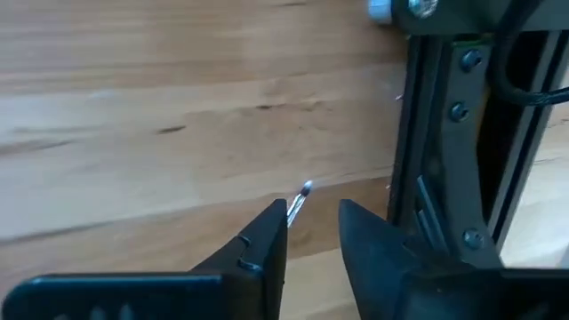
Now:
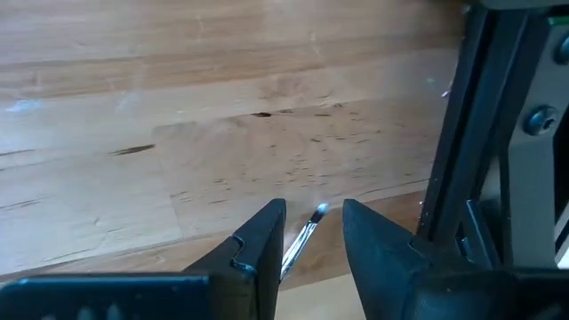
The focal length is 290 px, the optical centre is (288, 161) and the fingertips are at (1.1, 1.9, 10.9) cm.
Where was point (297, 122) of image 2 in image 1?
[289, 115]
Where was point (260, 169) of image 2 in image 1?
[262, 150]
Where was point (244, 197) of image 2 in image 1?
[250, 173]
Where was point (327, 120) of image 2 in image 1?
[311, 114]
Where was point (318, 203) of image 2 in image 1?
[306, 180]
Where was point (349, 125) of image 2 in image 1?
[328, 119]
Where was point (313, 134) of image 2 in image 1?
[301, 124]
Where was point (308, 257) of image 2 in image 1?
[298, 230]
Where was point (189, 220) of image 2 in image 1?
[207, 191]
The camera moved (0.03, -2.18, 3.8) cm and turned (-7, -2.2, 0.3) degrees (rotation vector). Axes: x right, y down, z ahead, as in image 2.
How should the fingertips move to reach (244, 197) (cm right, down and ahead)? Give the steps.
In image 1: (250, 173)
Lens distortion: small
With the camera's turn undone = (250, 173) rotated by (7, 2.2, -0.3) degrees = (261, 138)
Disparity in y = 138 - 197 = -59 px
Pixels from centre = 138 - 161 = -23 px
Depth = (focal length * move down - pixels from centre * move ahead) / disparity = (290 * (-2.18) - (-23) * 3.8) / (-59) = (-632.2 - (-87.4)) / (-59) = -544.8 / (-59) = 9.2 cm
Right of the camera = (x - centre x) * depth / focal length = (244 - 288) * 9.2 / 290 = -1.4 cm
Down from the camera = (y - centre y) * depth / focal length = (197 - 161) * 9.2 / 290 = 1.1 cm
From the fingertips = (right, down, depth) - fingertips = (-1.4, 1.1, 9.2) - (1.1, 1.9, 10.9) = (-2.5, -0.8, -1.7) cm
Is that point where the fingertips would close? maybe
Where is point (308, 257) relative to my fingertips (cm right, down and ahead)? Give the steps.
In image 1: (298, 230)
Lens distortion: small
With the camera's turn undone = (298, 230) rotated by (7, 2.2, -0.3) degrees = (309, 193)
Disparity in y = 193 - 257 = -64 px
Pixels from centre = 193 - 161 = 32 px
Depth = (focal length * move down - pixels from centre * move ahead) / disparity = (290 * (-2.18) - 32 * 3.8) / (-64) = (-632.2 - 121.6) / (-64) = -753.8 / (-64) = 11.8 cm
Right of the camera = (x - centre x) * depth / focal length = (308 - 288) * 11.8 / 290 = 0.8 cm
Down from the camera = (y - centre y) * depth / focal length = (257 - 161) * 11.8 / 290 = 3.9 cm
From the fingertips = (right, down, depth) - fingertips = (0.8, 3.9, 11.8) - (1.1, 1.9, 10.9) = (-0.3, 2.0, 0.9) cm
Is that point where the fingertips would close? no
